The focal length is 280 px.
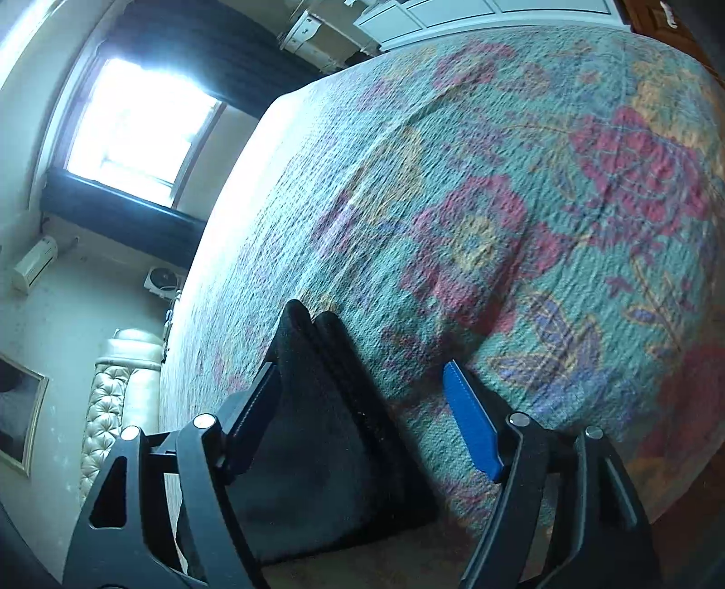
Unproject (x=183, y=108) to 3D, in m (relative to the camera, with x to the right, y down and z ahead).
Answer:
(-2.140, -2.223, 2.180)

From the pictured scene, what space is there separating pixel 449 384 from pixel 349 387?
6.4 centimetres

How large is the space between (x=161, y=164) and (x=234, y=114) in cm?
110.5

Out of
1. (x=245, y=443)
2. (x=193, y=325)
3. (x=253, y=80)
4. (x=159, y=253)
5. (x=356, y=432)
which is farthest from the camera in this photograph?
(x=159, y=253)

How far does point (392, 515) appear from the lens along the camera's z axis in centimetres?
10.4

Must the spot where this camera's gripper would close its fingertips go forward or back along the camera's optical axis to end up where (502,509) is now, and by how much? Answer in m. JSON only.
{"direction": "back", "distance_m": 0.089}

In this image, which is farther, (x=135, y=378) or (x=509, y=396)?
(x=135, y=378)

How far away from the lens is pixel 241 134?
2.564m

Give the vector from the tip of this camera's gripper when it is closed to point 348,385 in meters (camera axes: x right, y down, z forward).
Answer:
(-0.010, 0.014, 0.022)

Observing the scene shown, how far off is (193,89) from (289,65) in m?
1.183

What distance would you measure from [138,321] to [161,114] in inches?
94.66

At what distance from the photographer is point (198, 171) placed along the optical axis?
2.579 m

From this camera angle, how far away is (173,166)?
2519 mm

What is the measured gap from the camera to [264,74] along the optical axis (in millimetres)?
2171

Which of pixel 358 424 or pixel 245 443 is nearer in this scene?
pixel 245 443

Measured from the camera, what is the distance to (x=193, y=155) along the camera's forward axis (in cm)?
248.2

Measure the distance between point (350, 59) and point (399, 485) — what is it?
311.8 centimetres

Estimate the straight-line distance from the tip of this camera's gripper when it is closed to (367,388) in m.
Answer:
0.025

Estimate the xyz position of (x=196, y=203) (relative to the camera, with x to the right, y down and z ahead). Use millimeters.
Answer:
(-2013, -1109, 2754)

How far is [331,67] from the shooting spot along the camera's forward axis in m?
2.205

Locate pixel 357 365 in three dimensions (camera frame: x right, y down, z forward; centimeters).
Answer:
(-0.4, 4.1, 15.9)

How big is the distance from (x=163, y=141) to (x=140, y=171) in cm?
47.3

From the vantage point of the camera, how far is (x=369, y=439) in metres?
0.127

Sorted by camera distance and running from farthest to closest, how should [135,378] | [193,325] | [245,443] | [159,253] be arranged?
[159,253], [135,378], [193,325], [245,443]

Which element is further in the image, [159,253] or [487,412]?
[159,253]

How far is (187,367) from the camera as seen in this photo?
1.806 ft

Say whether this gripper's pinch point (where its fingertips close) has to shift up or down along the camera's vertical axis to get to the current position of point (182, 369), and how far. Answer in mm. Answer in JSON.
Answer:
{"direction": "down", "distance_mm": 169}
